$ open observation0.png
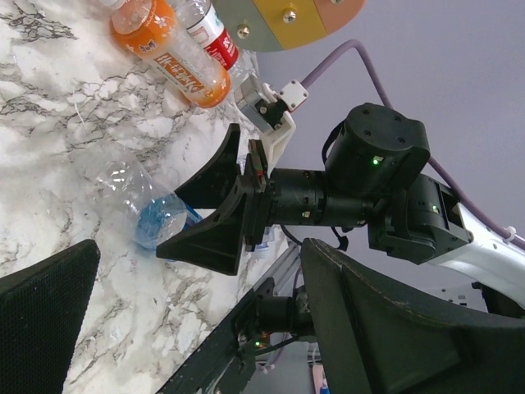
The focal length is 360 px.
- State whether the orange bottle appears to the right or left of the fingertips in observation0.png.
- Left
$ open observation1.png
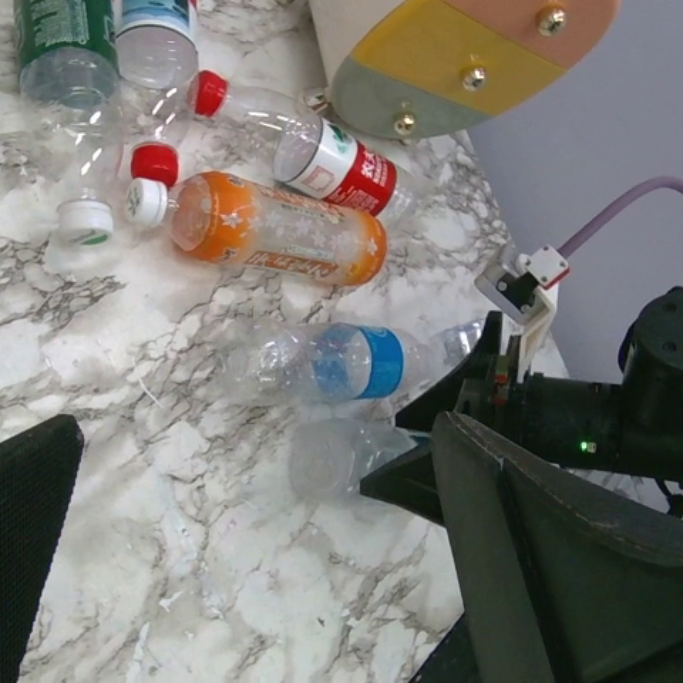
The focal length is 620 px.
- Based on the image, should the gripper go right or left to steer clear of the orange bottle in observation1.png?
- Right
